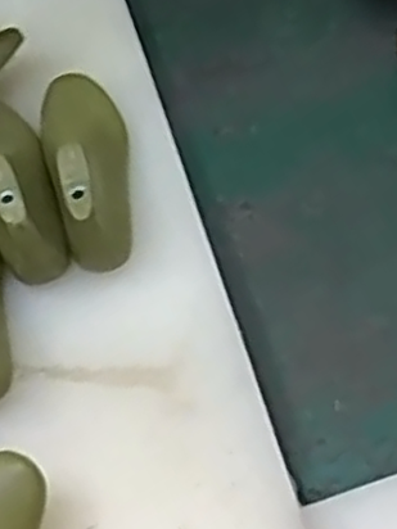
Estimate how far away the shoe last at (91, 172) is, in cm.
77.3
